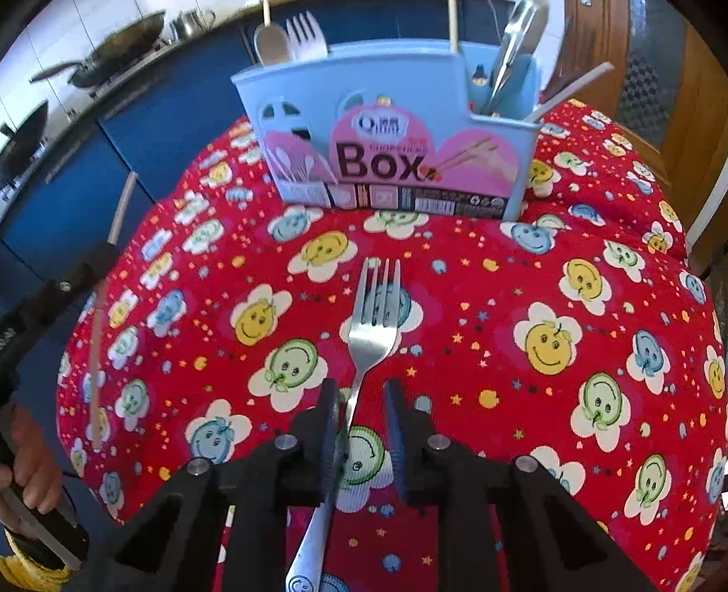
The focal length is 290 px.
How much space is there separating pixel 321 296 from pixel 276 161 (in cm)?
10.5

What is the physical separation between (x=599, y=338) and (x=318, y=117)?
0.199 m

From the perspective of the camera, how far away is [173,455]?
12.2cm

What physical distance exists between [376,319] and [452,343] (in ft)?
0.129

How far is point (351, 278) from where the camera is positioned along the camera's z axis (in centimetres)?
16.2

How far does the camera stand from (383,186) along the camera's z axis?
178 millimetres

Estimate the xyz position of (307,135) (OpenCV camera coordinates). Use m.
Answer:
(-0.034, -0.100, 0.159)

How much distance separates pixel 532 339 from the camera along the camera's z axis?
125 millimetres

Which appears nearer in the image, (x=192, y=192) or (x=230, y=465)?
(x=230, y=465)

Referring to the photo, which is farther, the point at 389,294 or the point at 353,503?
the point at 389,294

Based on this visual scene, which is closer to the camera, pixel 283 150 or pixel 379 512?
pixel 379 512

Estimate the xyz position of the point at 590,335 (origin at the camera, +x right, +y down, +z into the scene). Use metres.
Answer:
(0.119, 0.018, 0.119)

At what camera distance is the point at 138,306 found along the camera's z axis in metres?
0.193

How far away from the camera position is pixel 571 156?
20.1cm

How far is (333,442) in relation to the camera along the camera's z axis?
85 millimetres

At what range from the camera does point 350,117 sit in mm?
142

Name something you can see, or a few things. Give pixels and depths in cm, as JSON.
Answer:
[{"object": "metal fork", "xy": [373, 326], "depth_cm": 14.5}]

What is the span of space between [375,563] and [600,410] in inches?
4.90
